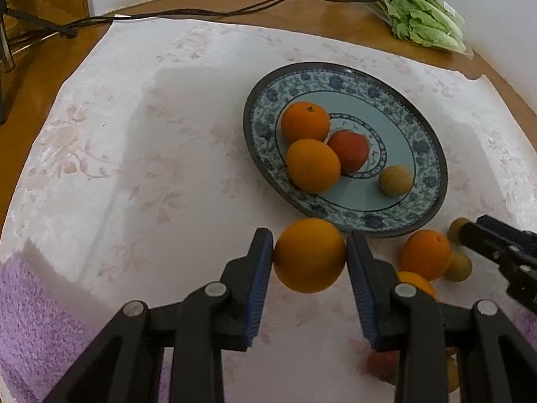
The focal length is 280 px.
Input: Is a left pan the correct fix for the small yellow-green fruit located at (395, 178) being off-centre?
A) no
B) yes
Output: A) no
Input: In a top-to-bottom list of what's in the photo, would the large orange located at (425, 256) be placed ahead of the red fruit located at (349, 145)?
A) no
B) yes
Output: A) no
